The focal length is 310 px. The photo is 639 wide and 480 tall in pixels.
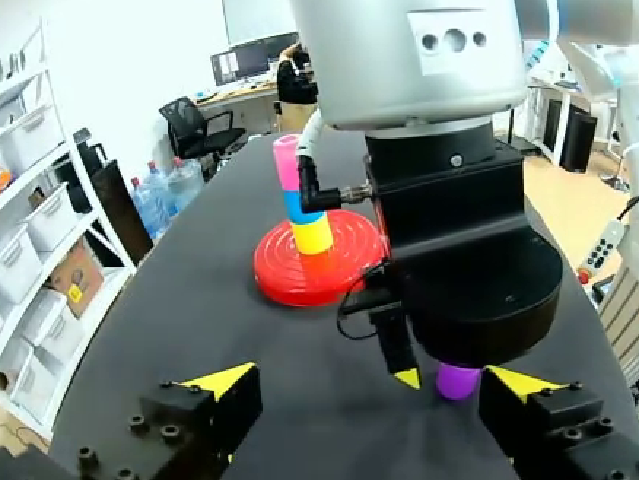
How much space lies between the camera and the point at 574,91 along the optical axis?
1654 mm

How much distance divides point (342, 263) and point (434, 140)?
0.862 feet

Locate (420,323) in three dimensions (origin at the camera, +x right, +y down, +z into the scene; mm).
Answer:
(37, 31, 106)

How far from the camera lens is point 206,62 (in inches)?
110.74

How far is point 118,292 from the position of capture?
134.9 centimetres

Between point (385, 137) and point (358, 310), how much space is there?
0.339ft

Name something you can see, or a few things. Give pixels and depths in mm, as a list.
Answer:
- pink cylinder [286, 159]: 319 mm

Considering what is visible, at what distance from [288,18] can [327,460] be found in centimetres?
360.4

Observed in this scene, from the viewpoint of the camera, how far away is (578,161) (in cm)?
196.7

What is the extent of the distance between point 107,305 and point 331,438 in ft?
4.959

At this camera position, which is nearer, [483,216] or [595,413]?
[595,413]

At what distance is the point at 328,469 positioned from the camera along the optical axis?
0.196 meters

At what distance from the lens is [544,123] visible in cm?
229.0

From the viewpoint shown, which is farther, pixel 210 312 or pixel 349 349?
pixel 210 312

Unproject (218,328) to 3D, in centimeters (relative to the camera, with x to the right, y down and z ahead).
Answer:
(-12.3, 10.3, 34.2)

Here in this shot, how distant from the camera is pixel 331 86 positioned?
10.5 cm

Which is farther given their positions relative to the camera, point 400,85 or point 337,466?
point 337,466

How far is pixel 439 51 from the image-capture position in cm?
7.8
